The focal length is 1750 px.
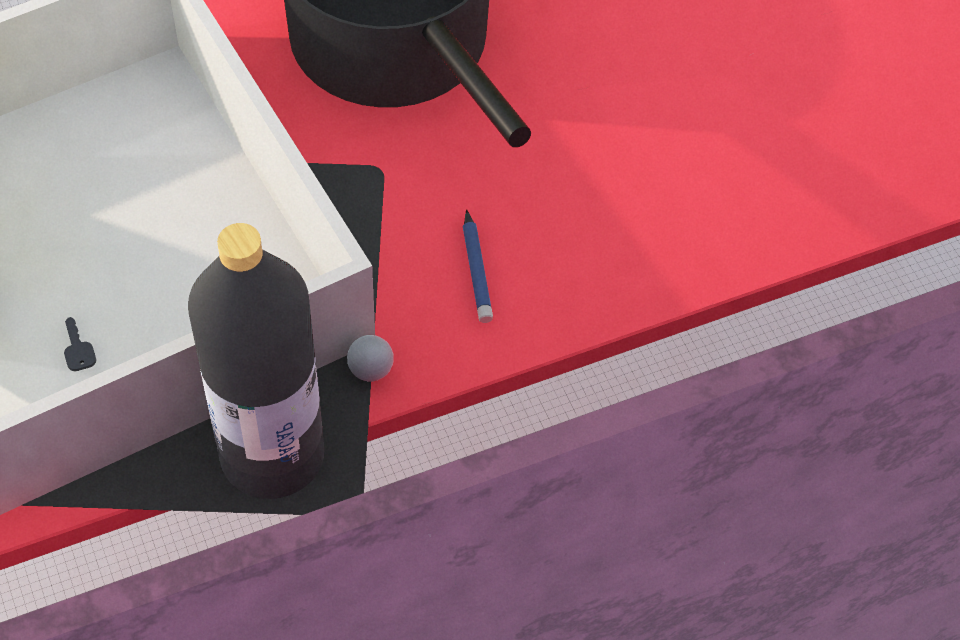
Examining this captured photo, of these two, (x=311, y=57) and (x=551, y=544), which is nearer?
(x=551, y=544)

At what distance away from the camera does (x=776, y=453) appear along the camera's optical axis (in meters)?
1.230

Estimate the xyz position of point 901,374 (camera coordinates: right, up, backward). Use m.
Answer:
(0.289, -0.037, -1.203)

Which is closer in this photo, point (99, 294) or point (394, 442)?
point (99, 294)

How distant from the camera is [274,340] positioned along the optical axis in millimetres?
1255

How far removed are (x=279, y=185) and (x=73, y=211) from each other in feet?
0.641

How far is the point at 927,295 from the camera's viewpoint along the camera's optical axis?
115.8 centimetres

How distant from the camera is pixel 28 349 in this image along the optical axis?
1518 mm

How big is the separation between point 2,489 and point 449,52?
53.6cm

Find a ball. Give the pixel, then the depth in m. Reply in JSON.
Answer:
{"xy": [370, 358], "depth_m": 1.483}

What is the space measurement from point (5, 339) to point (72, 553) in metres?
0.915

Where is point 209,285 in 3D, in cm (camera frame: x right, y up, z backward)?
(-19.2, 2.4, -124.3)

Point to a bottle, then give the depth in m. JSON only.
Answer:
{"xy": [258, 366], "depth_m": 1.271}

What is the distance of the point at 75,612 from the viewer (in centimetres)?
102.3

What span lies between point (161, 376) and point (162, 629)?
369 millimetres

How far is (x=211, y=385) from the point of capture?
1.319 metres

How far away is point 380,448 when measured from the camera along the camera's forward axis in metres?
2.474

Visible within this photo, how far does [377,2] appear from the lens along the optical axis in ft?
5.708

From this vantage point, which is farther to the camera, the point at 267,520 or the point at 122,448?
the point at 267,520
